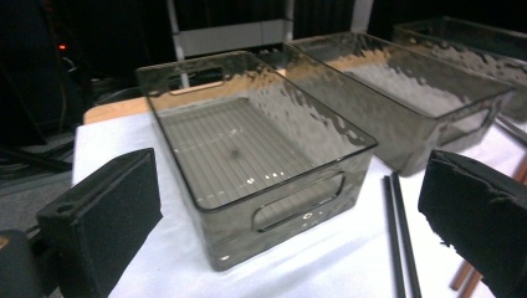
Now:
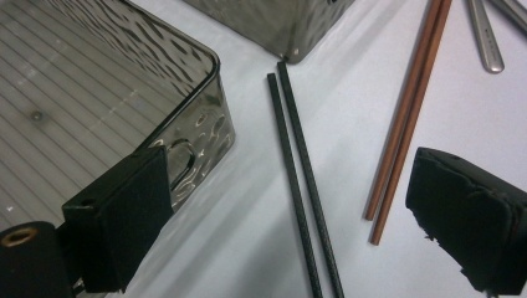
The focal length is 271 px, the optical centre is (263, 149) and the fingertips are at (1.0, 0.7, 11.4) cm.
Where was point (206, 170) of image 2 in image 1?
[334, 212]
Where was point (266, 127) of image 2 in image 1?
[378, 204]
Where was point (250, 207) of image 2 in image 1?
[356, 247]
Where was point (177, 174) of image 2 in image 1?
[328, 195]
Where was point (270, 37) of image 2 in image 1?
[391, 156]
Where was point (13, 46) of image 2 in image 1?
[231, 118]
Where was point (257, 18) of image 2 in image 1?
[387, 142]
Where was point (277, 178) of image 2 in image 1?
[382, 235]
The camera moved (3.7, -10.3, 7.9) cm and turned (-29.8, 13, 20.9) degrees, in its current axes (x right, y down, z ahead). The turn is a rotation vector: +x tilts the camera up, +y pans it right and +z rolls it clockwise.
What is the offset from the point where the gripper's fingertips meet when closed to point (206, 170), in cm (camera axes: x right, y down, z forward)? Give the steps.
Match in image 1: (334, 212)
Lens distortion: small
Corrected for the turn = (334, 212) rotated by (29.8, -13, -20.9) degrees = (264, 52)
Disparity in y = 52 - 170 = -118 px
Pixels from centre = 52 - 149 = -97 px
Depth = (focal length * move down - pixels from centre * move ahead) / disparity = (271 * (-10.3) - (-97) * 7.9) / (-118) = (-2791.3 - (-766.3)) / (-118) = -2025 / (-118) = 17.2 cm
Right of the camera = (x - centre x) * depth / focal length = (206 - 263) * 17.2 / 271 = -3.6 cm
Down from the camera = (y - centre y) * depth / focal length = (170 - 149) * 17.2 / 271 = 1.3 cm
From the fingertips = (right, down, depth) - fingertips = (-3.6, 1.3, 17.2) - (1.0, 0.7, 11.4) = (-4.6, 0.6, 5.8) cm
Between the fingers? no
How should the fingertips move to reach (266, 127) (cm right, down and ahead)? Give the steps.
Match in image 1: (378, 204)
Lens distortion: small
Corrected for the turn = (378, 204) rotated by (29.8, -13, -20.9) degrees = (302, 28)
Disparity in y = 28 - 127 = -99 px
Pixels from centre = 28 - 149 = -121 px
Depth = (focal length * move down - pixels from centre * move ahead) / disparity = (271 * (-10.3) - (-121) * 7.9) / (-99) = (-2791.3 - (-955.9)) / (-99) = -1835.4 / (-99) = 18.5 cm
Right of the camera = (x - centre x) * depth / focal length = (266 - 263) * 18.5 / 271 = 0.2 cm
Down from the camera = (y - centre y) * depth / focal length = (127 - 149) * 18.5 / 271 = -1.5 cm
From the fingertips = (right, down, depth) - fingertips = (0.2, -1.5, 18.5) - (1.0, 0.7, 11.4) = (-0.8, -2.2, 7.1) cm
Between the fingers? no
